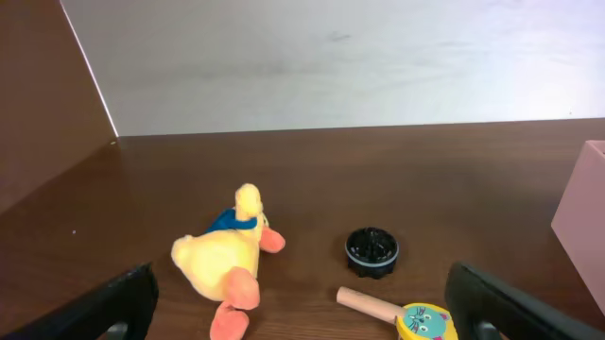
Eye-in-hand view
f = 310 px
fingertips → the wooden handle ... 0.192 m
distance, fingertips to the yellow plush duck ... 0.193 m
